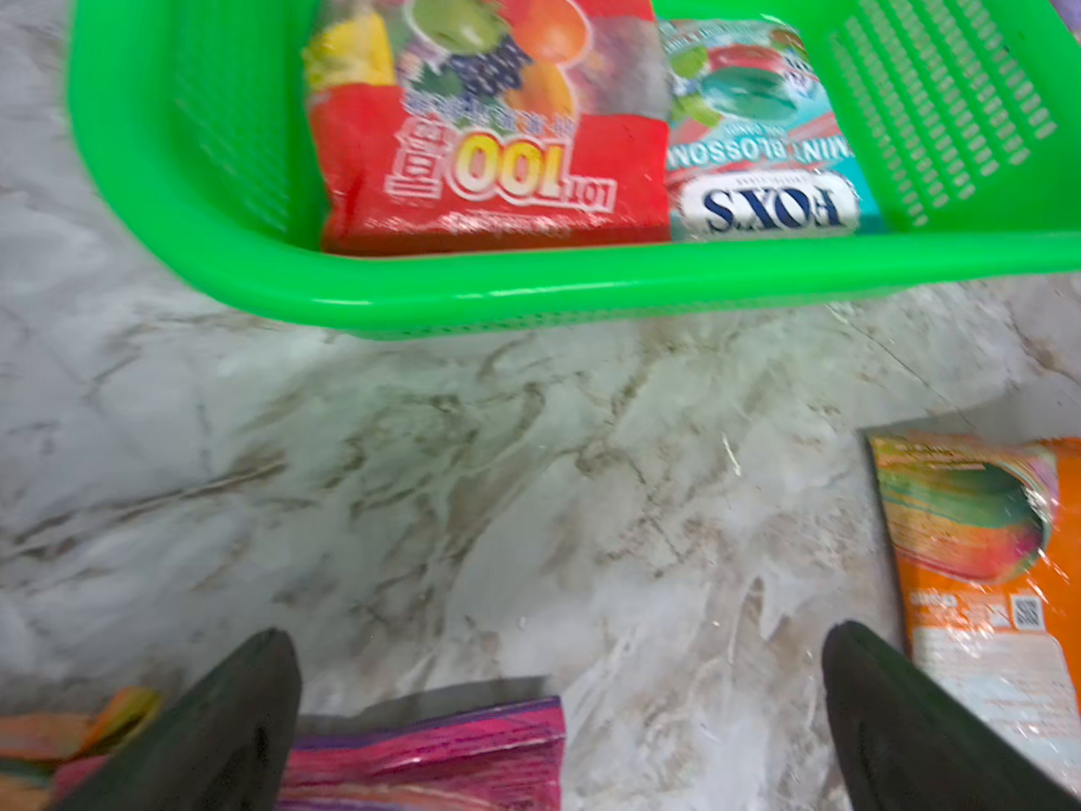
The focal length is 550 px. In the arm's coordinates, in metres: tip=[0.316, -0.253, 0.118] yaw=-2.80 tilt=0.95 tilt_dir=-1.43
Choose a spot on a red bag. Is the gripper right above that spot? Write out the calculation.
Red bag: pixel (484, 60)
Where the gripper would land: (479, 644)
Gap right in the image ≈ -0.018 m
Gap up in the image ≈ 0.178 m
Image right, in the arm's axes = (cos(yaw), sin(yaw)) = (cos(-2.80), sin(-2.80)) = (-0.942, -0.335)
Image up, in the arm's axes = (-sin(yaw), cos(yaw)) = (0.335, -0.942)
Move = gap right · image right + gap up · image up = -0.018 · (-0.942, -0.335) + 0.178 · (0.335, -0.942) = (0.077, -0.162) m
Target = tip + move = (0.316, -0.253) + (0.077, -0.162) = (0.393, -0.415) m
Distance to move = √(0.077² + (-0.162)²) = 0.179 m
Lined up (within 0.02 m)? 0.179 ≥ 0.02, so no
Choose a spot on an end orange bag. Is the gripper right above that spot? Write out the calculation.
End orange bag: pixel (1078, 553)
Where the gripper would land: (479, 644)
Gap right in the image ≈ 0.214 m
Gap up in the image ≈ 0.027 m
Image right, in the arm's axes = (cos(yaw), sin(yaw)) = (cos(-2.80), sin(-2.80)) = (-0.942, -0.335)
Image up, in the arm's axes = (-sin(yaw), cos(yaw)) = (0.335, -0.942)
Move = gap right · image right + gap up · image up = 0.214 · (-0.942, -0.335) + 0.027 · (0.335, -0.942) = (-0.193, -0.097) m
Target = tip + move = (0.316, -0.253) + (-0.193, -0.097) = (0.123, -0.350) m
Distance to move = √((-0.193)² + (-0.097)²) = 0.216 m
Lined up (within 0.02 m)? 0.216 ≥ 0.02, so no
